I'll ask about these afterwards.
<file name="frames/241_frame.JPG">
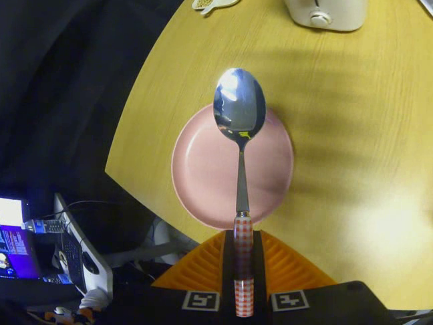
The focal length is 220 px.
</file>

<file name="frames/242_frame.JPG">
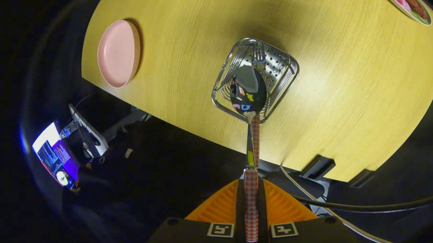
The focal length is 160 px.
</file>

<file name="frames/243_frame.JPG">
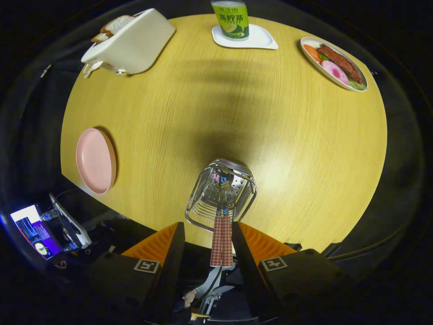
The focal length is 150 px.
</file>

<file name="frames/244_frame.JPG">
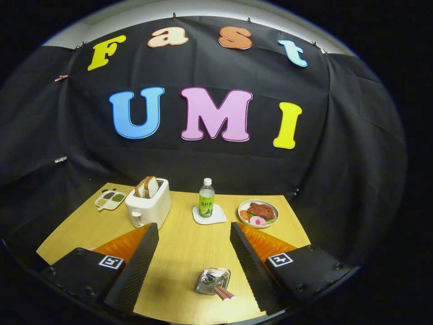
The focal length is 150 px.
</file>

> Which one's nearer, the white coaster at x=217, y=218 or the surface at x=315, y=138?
white coaster at x=217, y=218
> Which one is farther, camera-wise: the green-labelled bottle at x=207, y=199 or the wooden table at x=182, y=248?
green-labelled bottle
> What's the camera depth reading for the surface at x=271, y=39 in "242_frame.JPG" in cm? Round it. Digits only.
20
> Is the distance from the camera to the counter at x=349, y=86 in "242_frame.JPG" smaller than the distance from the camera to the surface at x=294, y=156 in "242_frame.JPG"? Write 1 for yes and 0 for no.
1
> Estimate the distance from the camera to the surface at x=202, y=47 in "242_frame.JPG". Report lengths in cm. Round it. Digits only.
25
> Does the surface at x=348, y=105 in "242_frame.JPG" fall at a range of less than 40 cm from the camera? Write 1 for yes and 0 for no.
1
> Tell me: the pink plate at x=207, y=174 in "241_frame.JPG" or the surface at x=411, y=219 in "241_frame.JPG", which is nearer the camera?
surface at x=411, y=219 in "241_frame.JPG"
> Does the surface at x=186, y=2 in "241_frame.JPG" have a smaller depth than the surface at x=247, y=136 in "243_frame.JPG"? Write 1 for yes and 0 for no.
0
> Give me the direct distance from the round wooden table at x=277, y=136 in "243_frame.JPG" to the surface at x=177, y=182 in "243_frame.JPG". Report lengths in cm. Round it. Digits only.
22
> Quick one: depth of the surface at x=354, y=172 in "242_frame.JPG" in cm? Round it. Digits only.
27
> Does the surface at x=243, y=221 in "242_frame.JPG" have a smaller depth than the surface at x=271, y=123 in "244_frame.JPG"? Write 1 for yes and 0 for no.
1
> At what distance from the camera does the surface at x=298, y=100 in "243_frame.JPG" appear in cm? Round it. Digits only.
21
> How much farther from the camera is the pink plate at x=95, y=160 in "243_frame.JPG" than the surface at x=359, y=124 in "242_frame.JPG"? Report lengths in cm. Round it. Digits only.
12
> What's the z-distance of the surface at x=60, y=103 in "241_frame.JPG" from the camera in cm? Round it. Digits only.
66
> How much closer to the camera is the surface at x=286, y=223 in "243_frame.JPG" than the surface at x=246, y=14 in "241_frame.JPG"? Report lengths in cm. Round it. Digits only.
9
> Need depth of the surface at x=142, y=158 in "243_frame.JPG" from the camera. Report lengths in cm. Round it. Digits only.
30
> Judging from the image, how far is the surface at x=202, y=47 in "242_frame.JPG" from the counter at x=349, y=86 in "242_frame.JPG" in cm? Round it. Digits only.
27
